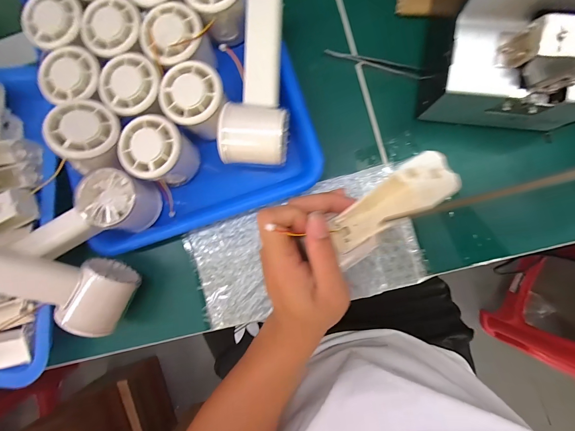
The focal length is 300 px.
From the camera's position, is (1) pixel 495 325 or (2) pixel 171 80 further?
(1) pixel 495 325

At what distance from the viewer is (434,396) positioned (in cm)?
26.6

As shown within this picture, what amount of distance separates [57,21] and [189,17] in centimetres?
12.7

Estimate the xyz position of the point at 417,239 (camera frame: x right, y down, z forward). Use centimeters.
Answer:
(12.9, 2.4, 29.5)

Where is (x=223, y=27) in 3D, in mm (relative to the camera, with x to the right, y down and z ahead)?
(-64, -186, 296)

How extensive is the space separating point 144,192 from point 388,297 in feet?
1.503

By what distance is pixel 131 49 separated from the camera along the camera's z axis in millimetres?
274

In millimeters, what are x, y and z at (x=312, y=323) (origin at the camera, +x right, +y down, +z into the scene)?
(20, 88, 243)

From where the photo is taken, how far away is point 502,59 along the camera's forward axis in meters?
0.218

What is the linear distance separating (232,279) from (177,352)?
0.897 m

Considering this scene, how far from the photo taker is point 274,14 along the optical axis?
0.271m

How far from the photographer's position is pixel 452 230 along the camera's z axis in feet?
0.962

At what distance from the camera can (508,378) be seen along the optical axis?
36.82 inches

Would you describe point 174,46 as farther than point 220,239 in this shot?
No

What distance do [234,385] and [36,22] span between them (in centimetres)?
39.3

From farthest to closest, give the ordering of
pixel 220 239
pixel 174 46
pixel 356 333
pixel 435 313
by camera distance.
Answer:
pixel 435 313
pixel 356 333
pixel 220 239
pixel 174 46

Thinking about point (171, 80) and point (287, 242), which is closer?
point (287, 242)

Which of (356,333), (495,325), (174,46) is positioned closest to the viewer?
(174,46)

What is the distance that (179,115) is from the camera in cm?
26.8

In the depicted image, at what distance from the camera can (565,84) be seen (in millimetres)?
209

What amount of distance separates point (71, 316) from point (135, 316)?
7.7 centimetres

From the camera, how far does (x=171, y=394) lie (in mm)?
1024

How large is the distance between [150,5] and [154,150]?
0.136 m
